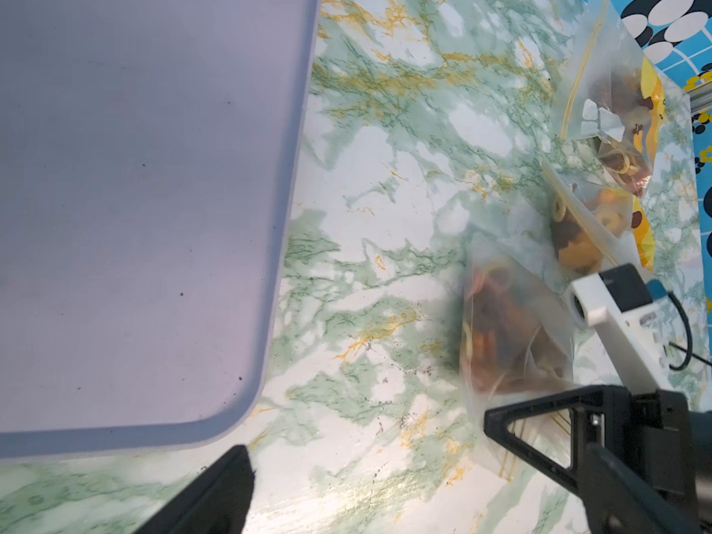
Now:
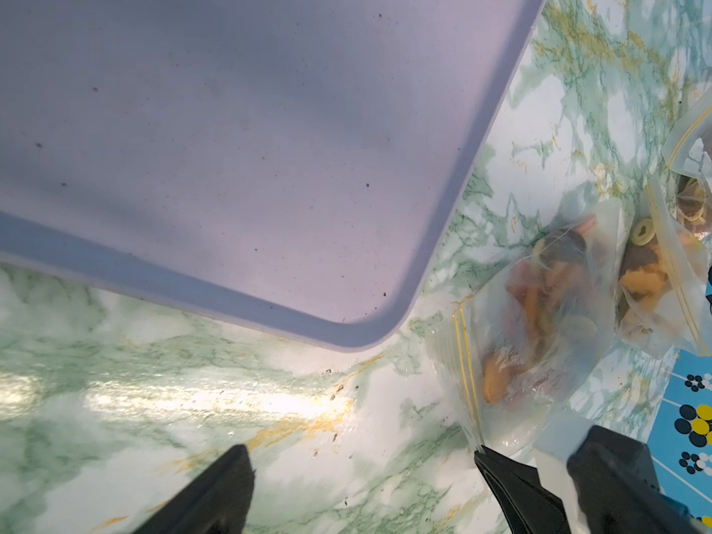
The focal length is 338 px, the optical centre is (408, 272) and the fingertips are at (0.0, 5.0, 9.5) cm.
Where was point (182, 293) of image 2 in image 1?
[6, 449]
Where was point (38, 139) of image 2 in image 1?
out of view
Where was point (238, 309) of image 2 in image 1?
[76, 445]
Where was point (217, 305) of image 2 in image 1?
[51, 448]
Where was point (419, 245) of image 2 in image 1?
[259, 322]
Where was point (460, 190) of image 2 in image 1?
[281, 261]
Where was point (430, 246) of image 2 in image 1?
[266, 319]
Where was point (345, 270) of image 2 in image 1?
[185, 372]
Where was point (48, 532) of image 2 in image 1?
out of view
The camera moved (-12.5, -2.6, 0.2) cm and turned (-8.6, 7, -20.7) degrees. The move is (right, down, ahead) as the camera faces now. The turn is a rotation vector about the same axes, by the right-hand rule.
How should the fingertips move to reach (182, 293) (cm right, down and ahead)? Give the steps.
Same point in image 1: (6, 449)
Lens distortion: small
Without the rotation = (6, 449) rotated by (8.6, -7, 20.7) degrees = (-128, 237)
Disparity in x = -128 - 182 = -310 px
Pixels from centre = -128 - 408 = -536 px
Depth = (focal length * move right - pixels from centre * move ahead) / disparity = (338 * (-12.5) - (-536) * 0.2) / (-310) = (-4225 - (-107.2)) / (-310) = -4117.8 / (-310) = 13.3 cm
Right of the camera = (x - centre x) * depth / focal length = (182 - 408) * 13.3 / 338 = -8.9 cm
Down from the camera = (y - centre y) * depth / focal length = (293 - 272) * 13.3 / 338 = 0.8 cm
Offset = (right, down, depth) - fingertips = (-8.9, 0.8, 13.3) - (0.0, 5.0, 9.5) = (-8.9, -4.2, 3.8) cm
If I closed now, would that point be between the fingertips? no
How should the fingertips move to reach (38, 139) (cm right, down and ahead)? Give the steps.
Same point in image 1: out of view, so can't triangulate
Estimated depth ≈ 10.7 cm
Right of the camera ≈ -11.8 cm
Down from the camera ≈ -3.9 cm
Offset = (right, down, depth) - fingertips = (-11.8, -3.9, 10.7) - (0.0, 5.0, 9.5) = (-11.8, -8.9, 1.2) cm
If I closed now, would that point be between the fingertips? no
